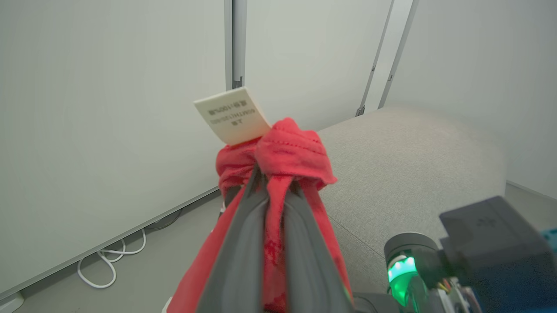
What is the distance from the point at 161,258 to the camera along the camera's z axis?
66.4 cm

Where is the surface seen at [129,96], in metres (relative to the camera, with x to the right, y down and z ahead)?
(-0.362, -0.130, 0.509)

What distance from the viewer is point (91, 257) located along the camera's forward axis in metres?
0.638

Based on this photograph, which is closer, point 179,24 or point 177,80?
point 179,24

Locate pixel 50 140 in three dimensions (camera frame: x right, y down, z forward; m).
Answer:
(-0.488, -0.020, 0.432)

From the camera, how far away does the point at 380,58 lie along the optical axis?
134.6 centimetres

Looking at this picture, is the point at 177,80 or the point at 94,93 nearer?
the point at 94,93

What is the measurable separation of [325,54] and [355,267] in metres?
0.907

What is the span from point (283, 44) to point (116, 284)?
0.937m

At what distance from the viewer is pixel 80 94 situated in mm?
439

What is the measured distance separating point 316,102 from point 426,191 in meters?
0.737

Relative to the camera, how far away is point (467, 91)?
1.076 metres

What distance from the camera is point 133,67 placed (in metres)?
0.491

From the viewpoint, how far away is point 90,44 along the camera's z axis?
41.8cm

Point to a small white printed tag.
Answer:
[232, 115]

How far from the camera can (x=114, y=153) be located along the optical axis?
1.760ft

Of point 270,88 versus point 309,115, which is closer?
point 270,88

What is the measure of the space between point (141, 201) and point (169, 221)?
0.176m
